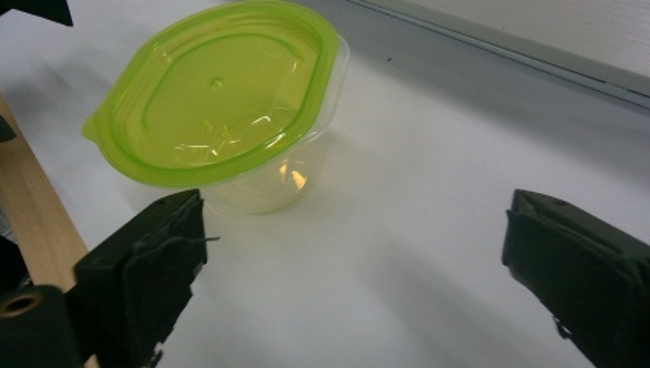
z offset point [19, 92] from point [327, 212]: 5 inches
which farther point [462, 157] vs point [451, 28]: point [451, 28]
camera range to point [293, 193]: 7 inches
